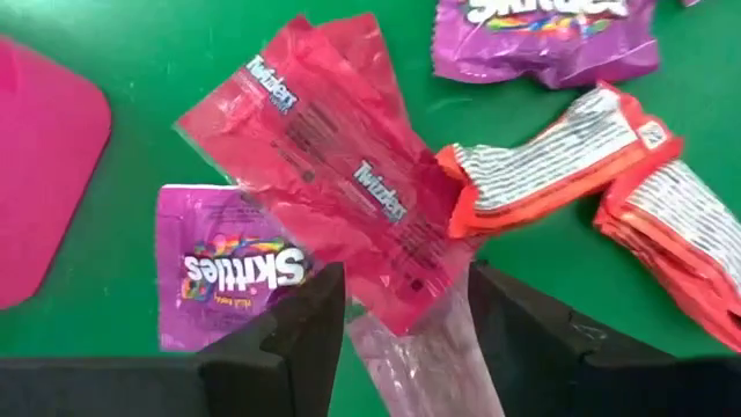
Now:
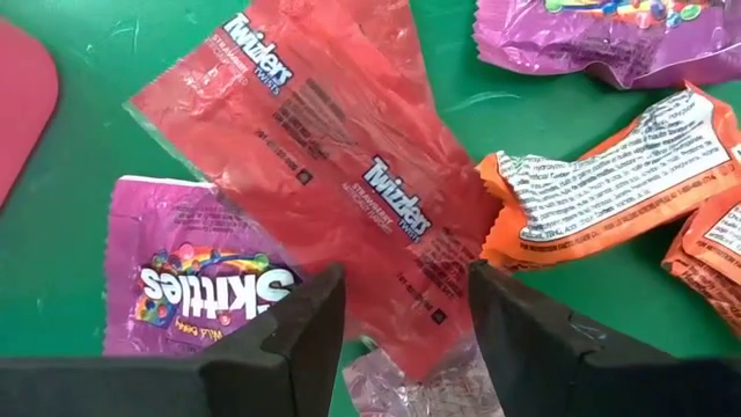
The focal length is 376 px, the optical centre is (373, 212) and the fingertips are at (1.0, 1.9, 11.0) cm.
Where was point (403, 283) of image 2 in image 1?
[388, 259]
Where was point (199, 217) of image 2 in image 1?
[228, 212]
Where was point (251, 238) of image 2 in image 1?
[269, 225]
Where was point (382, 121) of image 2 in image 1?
[366, 132]
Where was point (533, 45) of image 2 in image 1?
[479, 60]
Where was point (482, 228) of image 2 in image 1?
[446, 208]
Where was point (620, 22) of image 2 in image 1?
[545, 37]
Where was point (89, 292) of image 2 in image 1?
[145, 278]
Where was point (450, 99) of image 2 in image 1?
[419, 105]
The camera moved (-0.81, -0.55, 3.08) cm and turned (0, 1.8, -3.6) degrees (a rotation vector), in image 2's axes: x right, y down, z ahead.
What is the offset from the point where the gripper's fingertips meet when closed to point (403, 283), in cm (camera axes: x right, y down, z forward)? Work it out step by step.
Match in image 1: (388, 259)
Lens distortion: small
Corrected for the turn = (388, 259) rotated by (0, -1.8, 3.6) degrees = (373, 259)
Parallax in x = 373 - 403 = -30 px
Pixels from centre = 373 - 373 = 0 px
Depth = (focal length × move right - pixels from centre × move ahead) / parallax = (376 × (-0.81) - 0 × 3.08) / (-30) = (-304.56 - 0) / (-30) = -304.56 / (-30) = 10.2 cm
Right of the camera = (x - centre x) × depth / focal length = (403 - 373) × 10.2 / 376 = 0.8 cm
Down from the camera = (y - centre y) × depth / focal length = (283 - 212) × 10.2 / 376 = 1.9 cm
Offset = (right, down, depth) - fingertips = (0.8, 1.9, 10.2) - (1.0, 1.9, 11.0) = (-0.2, 0.0, -0.8) cm
Between the fingers? yes
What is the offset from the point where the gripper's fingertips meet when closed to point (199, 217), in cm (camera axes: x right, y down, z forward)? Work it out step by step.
Match in image 1: (228, 212)
Lens distortion: small
Corrected for the turn = (228, 212) rotated by (0, -1.8, 3.6) degrees = (215, 202)
Parallax in x = 215 - 199 = 16 px
Pixels from centre = 215 - 373 = -158 px
Depth = (focal length × move right - pixels from centre × move ahead) / parallax = (376 × (-0.81) - (-158) × 3.08) / 16 = (-304.56 - (-486.64)) / 16 = 182.08 / 16 = 11.4 cm
Right of the camera = (x - centre x) × depth / focal length = (199 - 373) × 11.4 / 376 = -5.3 cm
Down from the camera = (y - centre y) × depth / focal length = (217 - 212) × 11.4 / 376 = 0.2 cm
Offset = (right, down, depth) - fingertips = (-5.3, 0.2, 11.4) - (1.0, 1.9, 11.0) = (-6.3, -1.7, 0.4) cm
Between the fingers? no
